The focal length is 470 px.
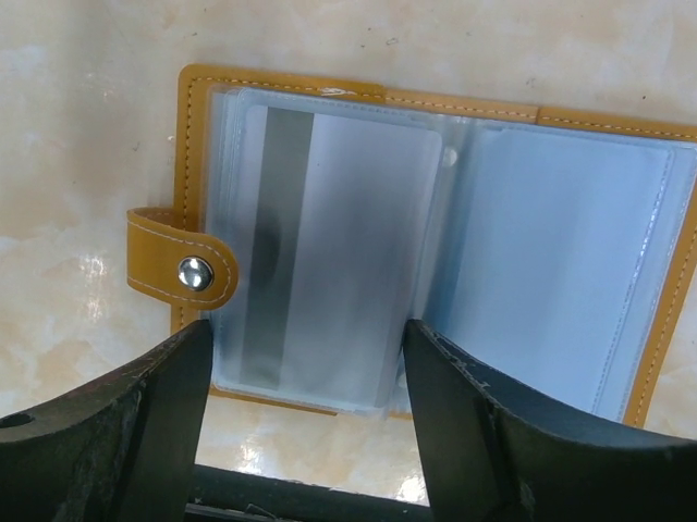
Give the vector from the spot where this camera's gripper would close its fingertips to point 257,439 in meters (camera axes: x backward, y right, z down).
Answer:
(-0.017, -0.020, 0.042)

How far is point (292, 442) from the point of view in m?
0.166

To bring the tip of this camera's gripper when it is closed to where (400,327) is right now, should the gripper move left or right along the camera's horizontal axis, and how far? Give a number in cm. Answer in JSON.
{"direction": "right", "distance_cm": 2.8}

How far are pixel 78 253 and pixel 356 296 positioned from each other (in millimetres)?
91

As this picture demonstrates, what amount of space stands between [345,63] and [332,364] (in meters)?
0.089

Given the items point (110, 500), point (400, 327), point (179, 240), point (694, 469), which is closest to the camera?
point (694, 469)

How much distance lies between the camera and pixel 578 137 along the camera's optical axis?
138mm

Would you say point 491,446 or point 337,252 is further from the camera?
point 337,252

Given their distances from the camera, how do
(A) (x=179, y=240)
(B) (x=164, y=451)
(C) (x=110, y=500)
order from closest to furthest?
(C) (x=110, y=500), (B) (x=164, y=451), (A) (x=179, y=240)

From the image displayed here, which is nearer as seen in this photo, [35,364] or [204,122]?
[204,122]

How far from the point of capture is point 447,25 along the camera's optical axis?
133mm

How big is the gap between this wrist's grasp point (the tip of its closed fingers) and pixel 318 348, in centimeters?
0.8

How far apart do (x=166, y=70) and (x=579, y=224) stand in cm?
13.0

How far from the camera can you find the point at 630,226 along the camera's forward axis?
5.72 inches

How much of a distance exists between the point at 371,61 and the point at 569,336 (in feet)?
0.341

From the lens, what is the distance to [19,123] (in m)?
0.136

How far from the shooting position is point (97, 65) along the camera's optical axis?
133 mm

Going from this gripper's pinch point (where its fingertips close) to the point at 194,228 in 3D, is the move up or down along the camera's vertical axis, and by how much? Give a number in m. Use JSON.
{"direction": "up", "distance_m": 0.031}

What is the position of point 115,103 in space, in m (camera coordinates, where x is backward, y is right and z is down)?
(-0.135, -0.069, -0.047)

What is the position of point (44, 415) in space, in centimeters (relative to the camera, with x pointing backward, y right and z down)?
(-7.2, -4.9, 2.5)

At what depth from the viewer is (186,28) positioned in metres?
0.131

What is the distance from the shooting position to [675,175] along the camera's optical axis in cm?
14.3

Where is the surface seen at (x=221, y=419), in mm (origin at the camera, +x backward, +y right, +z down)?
(-163, -45, 56)

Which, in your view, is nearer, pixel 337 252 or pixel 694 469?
pixel 694 469

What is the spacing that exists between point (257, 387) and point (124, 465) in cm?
7.0

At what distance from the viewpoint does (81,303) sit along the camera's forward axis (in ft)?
0.496
